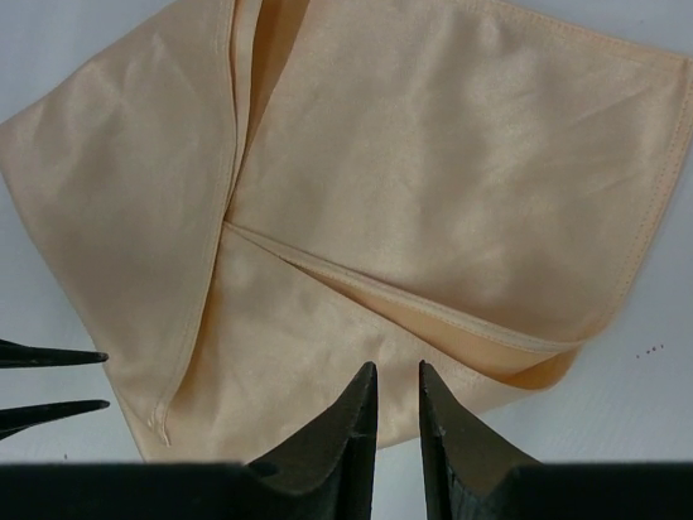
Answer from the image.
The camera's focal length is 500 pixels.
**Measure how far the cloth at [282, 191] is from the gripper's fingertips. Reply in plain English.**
The Euclidean distance from the gripper fingertips to the cloth at [282, 191] is 144 mm.

